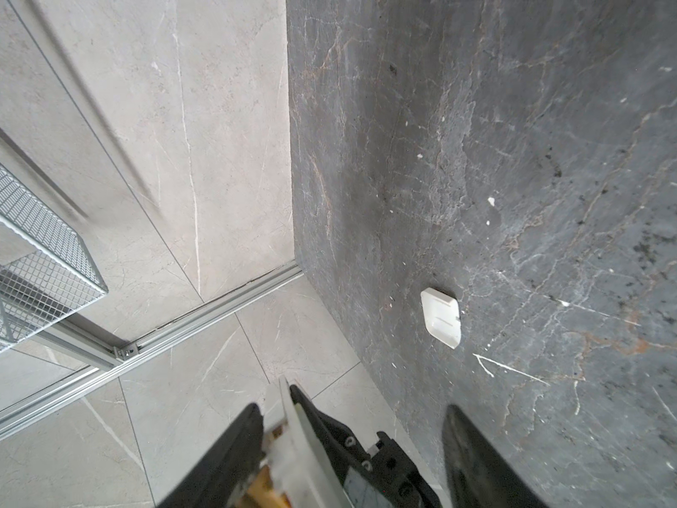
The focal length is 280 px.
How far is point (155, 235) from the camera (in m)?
0.453
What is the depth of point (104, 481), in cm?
51.1
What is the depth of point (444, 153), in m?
0.216
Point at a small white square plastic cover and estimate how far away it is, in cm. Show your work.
Position in the image: (439, 305)
Edge pixels: (424, 320), (459, 315)
Size in pixels = sqrt((459 - 424)^2 + (320 - 315)^2) = 35 px
Physical size ≈ 3.8 cm
Distance = focal length * physical size / size in pixels = 280 * 3.8 / 35 = 30.4 cm
